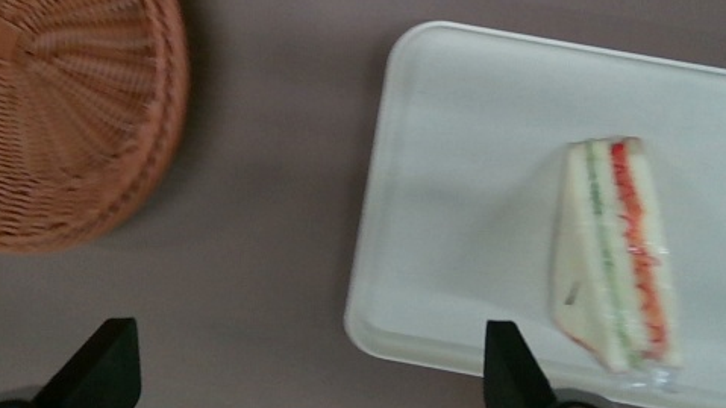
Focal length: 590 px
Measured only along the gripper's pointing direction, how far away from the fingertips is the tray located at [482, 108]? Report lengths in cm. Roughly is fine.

roughly 25 cm

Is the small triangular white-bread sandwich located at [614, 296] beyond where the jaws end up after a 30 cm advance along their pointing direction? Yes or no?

no

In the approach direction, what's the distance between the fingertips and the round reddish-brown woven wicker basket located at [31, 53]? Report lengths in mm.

roughly 263 mm

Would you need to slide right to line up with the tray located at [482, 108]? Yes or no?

yes

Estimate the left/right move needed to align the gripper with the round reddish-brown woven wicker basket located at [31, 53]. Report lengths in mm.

left by 217 mm

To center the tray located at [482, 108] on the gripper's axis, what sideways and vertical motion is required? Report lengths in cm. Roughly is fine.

right by 10 cm; up by 3 cm

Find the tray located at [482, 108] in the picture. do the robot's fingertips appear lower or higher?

lower

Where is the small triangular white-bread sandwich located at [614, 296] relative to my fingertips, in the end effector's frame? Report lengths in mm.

right by 159 mm; down by 66 mm; forward by 162 mm

